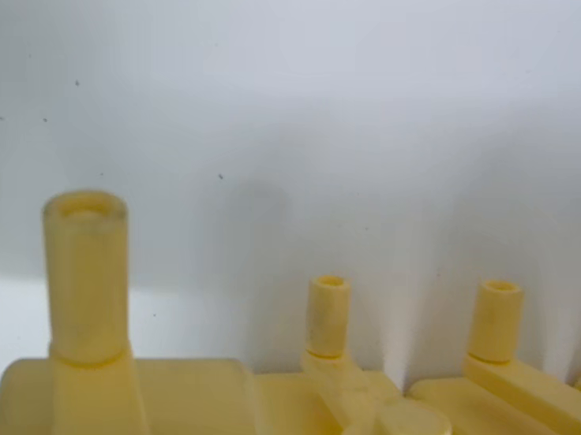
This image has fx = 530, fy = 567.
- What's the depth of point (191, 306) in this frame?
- ~16.9 cm
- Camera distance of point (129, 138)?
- ~15.3 cm
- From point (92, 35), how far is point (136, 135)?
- ~2.9 cm
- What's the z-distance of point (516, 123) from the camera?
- ~18.5 cm
